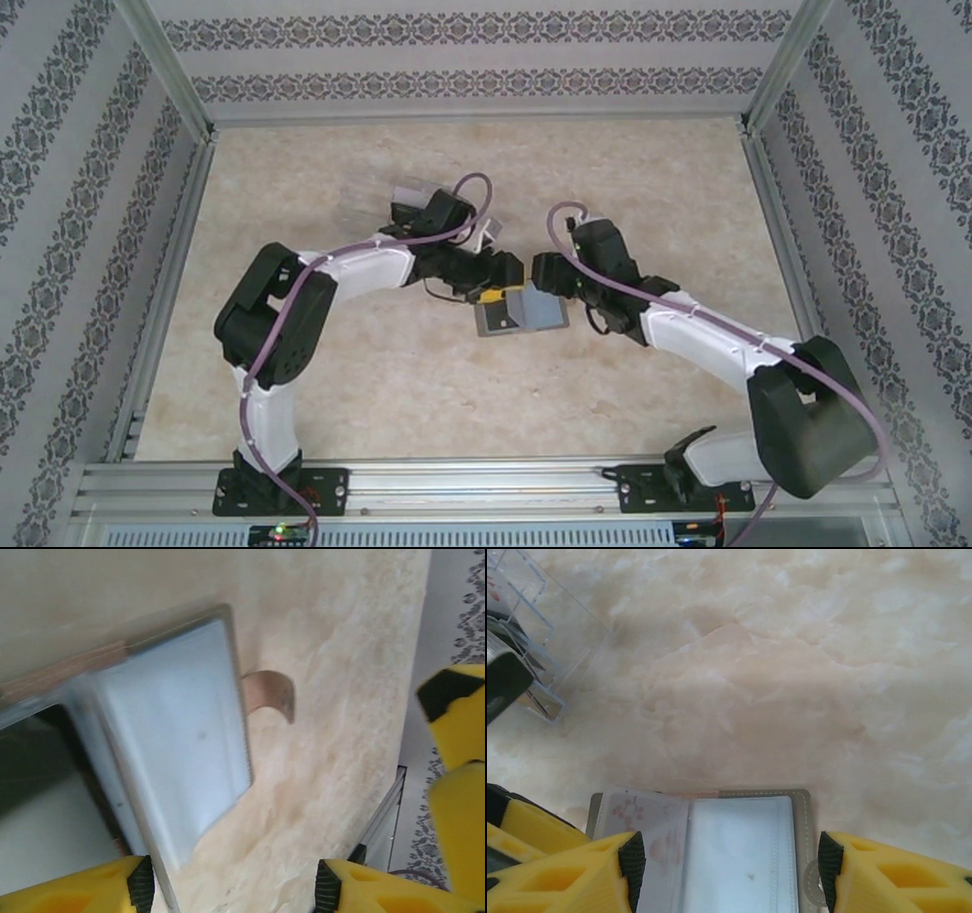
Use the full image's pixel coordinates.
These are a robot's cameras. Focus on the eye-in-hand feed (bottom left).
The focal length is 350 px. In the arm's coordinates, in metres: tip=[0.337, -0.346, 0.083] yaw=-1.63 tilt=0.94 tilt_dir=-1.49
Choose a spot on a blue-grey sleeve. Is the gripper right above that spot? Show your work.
Blue-grey sleeve: at (176, 736)
Where the gripper would land: (110, 810)
Gap right in the image ≈ 0.035 m
Gap up in the image ≈ 0.020 m
Image right, in the arm's axes = (cos(yaw), sin(yaw)) = (cos(-1.63), sin(-1.63)) = (-0.059, -0.998)
Image up, in the arm's axes = (-sin(yaw), cos(yaw)) = (0.998, -0.059)
Move = gap right × image right + gap up × image up = 0.035 × (-0.059, -0.998) + 0.020 × (0.998, -0.059) = (0.018, -0.036) m
Target = tip + move = (0.337, -0.346) + (0.018, -0.036) = (0.355, -0.382) m
Length of the move = √(0.018² + (-0.036)²) = 0.040 m
Lined up (within 0.02 m)? 0.040 ≥ 0.02, so no
